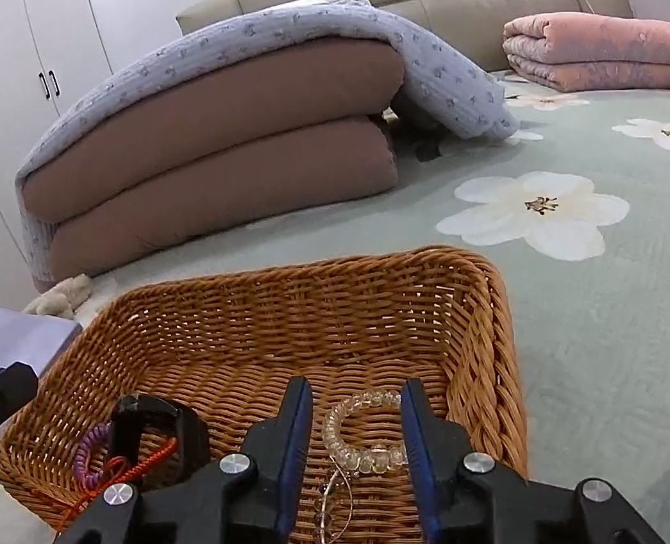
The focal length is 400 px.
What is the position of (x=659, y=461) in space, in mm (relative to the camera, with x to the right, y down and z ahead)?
(148, 86, 118)

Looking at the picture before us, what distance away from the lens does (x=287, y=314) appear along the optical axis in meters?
0.24

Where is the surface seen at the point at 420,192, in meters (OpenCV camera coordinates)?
(0.102, -0.095, 0.457)

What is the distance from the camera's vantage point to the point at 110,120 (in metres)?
0.47

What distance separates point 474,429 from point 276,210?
0.43m

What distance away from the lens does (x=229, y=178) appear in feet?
1.61

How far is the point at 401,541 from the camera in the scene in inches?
5.07

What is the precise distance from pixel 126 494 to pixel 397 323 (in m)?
0.18

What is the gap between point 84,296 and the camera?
1.618 ft

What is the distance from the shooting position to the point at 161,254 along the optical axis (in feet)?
1.79

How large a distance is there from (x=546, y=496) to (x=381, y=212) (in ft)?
1.29

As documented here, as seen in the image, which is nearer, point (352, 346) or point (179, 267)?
point (352, 346)

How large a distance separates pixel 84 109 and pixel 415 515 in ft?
2.02

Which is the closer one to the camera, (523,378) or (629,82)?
(523,378)

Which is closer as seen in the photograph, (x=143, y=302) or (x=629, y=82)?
(x=143, y=302)

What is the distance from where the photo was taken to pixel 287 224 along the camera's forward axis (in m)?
0.49

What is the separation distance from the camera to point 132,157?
0.48 meters

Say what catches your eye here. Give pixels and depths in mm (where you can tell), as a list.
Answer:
- purple coil (84, 452): 200 mm
- clear bead bracelet (361, 442)
- brown wicker basket (293, 304): 240 mm
